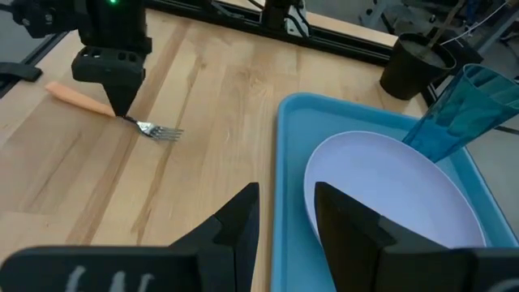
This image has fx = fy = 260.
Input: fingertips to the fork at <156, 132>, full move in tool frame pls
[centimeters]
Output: left 15.4 centimeters, down 5.3 centimeters and forward 24.8 centimeters
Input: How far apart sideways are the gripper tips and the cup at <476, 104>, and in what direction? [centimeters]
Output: right 26.2 centimeters
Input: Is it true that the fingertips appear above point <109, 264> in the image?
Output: yes
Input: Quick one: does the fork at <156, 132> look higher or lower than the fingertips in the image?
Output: higher
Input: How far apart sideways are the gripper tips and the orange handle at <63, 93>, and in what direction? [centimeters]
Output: left 28.3 centimeters
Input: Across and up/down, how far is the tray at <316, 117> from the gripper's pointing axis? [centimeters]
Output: right 8.5 centimeters and down 5.5 centimeters
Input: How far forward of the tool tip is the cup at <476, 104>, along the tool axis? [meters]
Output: 0.232 meters
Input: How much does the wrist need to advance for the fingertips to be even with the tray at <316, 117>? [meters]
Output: 0.344 meters
